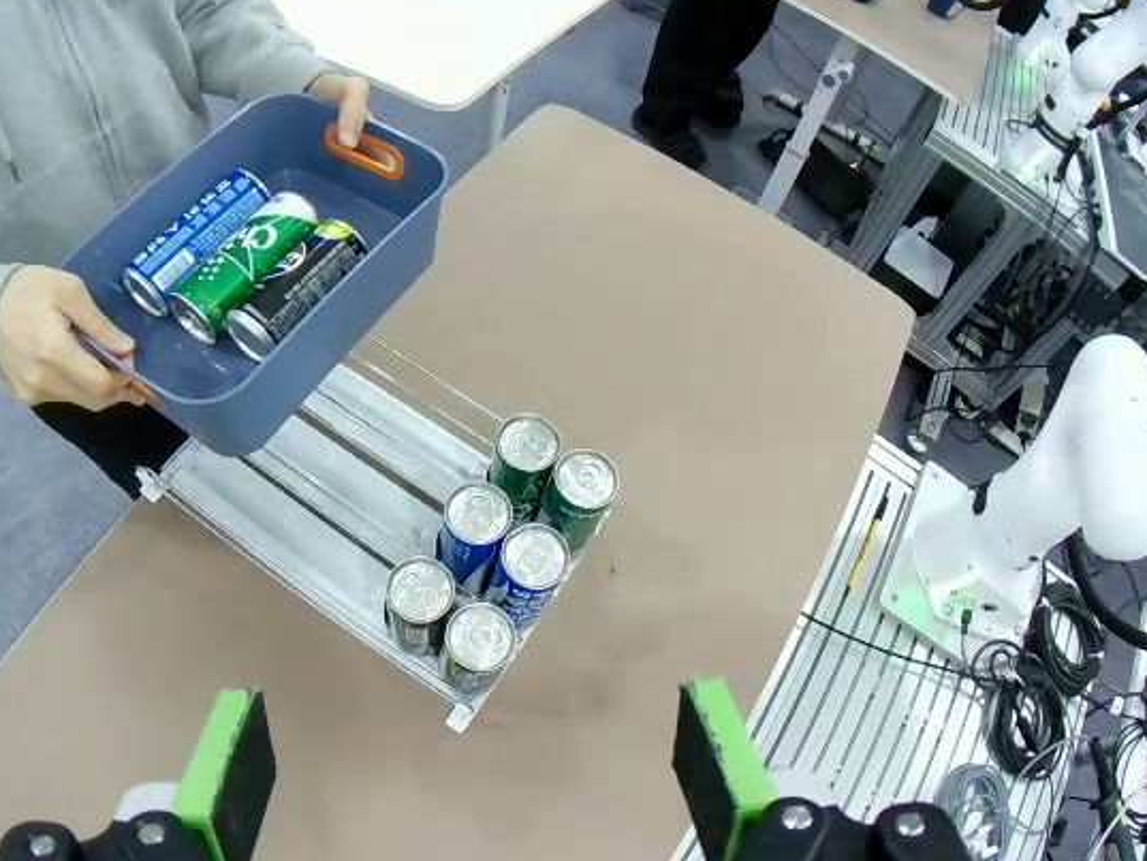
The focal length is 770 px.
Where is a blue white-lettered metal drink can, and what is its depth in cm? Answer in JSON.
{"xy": [530, 565], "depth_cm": 56.3}
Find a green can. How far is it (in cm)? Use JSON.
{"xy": [285, 223], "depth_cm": 55.9}
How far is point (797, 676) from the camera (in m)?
0.825
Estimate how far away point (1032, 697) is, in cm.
80.5
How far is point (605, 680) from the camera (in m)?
0.670
